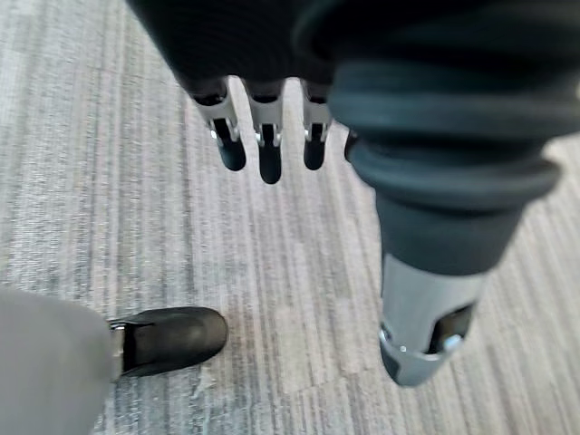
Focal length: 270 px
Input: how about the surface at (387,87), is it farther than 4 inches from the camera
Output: Nope.
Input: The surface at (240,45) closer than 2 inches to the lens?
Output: Nope.
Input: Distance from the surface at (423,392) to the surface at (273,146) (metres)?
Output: That's roughly 0.459 metres.
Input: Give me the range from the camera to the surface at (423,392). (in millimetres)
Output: 428 millimetres.
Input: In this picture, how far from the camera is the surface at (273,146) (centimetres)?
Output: The camera is 16.2 centimetres from the surface at (273,146).
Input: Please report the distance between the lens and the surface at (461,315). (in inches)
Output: Approximately 2.5 inches.
